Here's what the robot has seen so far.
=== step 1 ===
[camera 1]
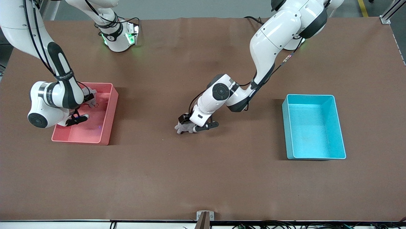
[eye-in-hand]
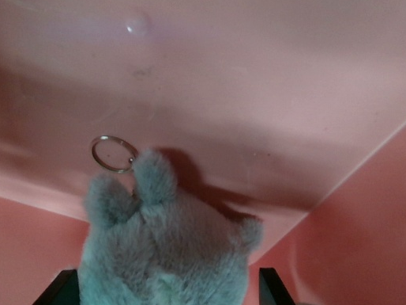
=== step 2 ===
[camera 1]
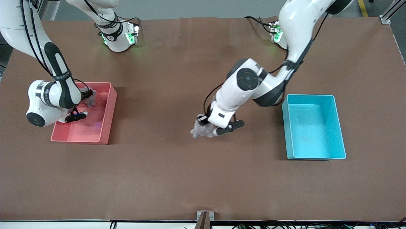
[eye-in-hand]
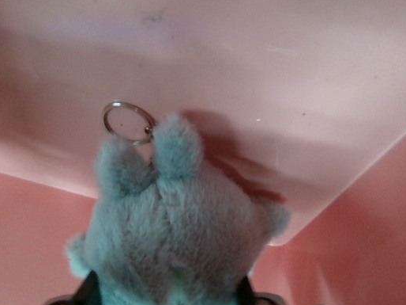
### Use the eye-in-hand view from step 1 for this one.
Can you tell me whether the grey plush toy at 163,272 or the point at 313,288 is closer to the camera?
grey plush toy at 163,272

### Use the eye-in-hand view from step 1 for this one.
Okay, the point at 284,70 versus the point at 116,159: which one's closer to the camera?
point at 284,70

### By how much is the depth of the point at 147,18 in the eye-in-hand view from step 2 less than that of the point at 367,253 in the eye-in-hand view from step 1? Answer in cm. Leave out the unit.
2.4

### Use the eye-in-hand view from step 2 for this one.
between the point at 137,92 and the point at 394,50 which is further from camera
point at 137,92

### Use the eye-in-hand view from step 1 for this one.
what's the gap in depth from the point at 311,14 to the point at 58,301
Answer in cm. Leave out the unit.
2.0

